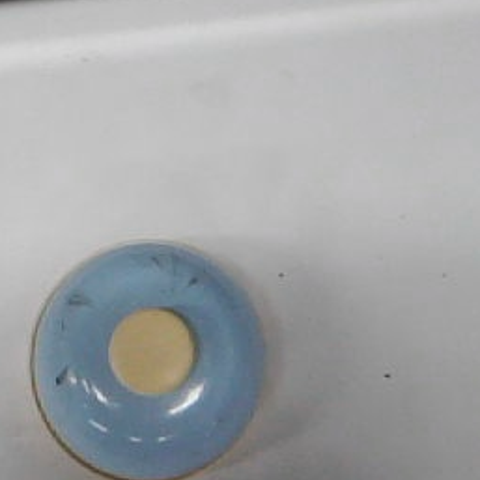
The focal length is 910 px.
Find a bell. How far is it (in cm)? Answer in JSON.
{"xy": [146, 361], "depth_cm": 21.5}
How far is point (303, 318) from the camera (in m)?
0.26
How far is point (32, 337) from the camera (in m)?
0.26
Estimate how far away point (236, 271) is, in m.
0.26
